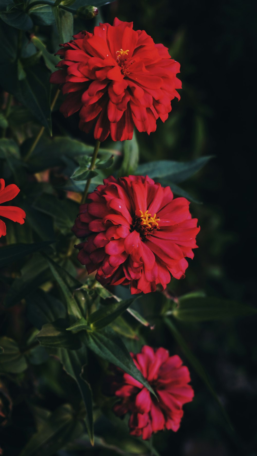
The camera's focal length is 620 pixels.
Compared to 10 cm, is the small red flower at bottom at (164, 390) wider?
No
How wide is the red flower at (117, 80), so I know how far to open the claw, in centimetres?
7.0 cm
How much distance separates the camera from the green leaf at (195, 364), in centimetres?
43.5 cm
I'm about to grab the flower center disc at (146, 224). How wide is it, in centimetres?
1.4 cm
Estimate the distance between the camera and the small red flower at bottom at (164, 390). Give it in centimetres.
40.1 cm
The red flower at (117, 80) — depth, in centimetres?
32.4 cm
Judging from the image, how far is the small red flower at bottom at (164, 390) from the green stem at (40, 131), in centimetres?
19.5 cm
